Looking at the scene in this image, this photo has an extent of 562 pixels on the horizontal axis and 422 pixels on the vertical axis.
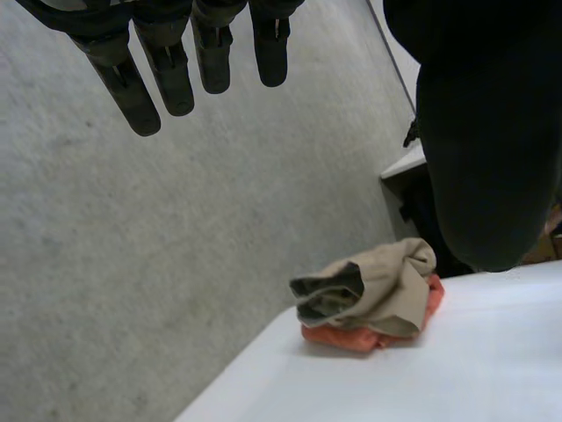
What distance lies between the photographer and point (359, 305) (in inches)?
20.36

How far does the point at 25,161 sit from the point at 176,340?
43.4cm

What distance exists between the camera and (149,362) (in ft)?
2.135

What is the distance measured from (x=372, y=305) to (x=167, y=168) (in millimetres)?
552

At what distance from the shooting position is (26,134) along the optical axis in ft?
1.986

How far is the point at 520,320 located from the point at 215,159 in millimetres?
743

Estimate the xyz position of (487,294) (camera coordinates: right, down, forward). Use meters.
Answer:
(0.343, 0.135, 0.570)

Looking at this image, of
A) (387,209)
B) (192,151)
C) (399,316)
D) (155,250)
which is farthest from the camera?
(387,209)

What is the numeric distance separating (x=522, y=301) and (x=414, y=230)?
4.706 ft

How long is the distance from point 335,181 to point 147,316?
0.914 m

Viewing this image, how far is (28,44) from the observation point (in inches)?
25.65

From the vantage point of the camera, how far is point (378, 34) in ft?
8.027

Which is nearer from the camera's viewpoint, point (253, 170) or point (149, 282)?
point (149, 282)

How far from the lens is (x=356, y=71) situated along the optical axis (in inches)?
74.99

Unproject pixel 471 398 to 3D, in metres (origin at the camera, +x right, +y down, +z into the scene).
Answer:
(0.218, 0.212, 0.393)

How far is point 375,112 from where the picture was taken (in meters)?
1.948

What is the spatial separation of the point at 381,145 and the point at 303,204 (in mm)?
913

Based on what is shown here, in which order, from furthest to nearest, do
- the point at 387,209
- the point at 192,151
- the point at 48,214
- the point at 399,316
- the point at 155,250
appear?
the point at 387,209 > the point at 192,151 > the point at 155,250 > the point at 48,214 > the point at 399,316

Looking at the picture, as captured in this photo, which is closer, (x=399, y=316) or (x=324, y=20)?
(x=399, y=316)

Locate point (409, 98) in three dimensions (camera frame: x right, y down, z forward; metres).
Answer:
(0.933, -0.840, 2.506)

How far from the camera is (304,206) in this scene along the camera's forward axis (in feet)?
3.857

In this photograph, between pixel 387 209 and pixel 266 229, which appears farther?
pixel 387 209

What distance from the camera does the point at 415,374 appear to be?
469mm
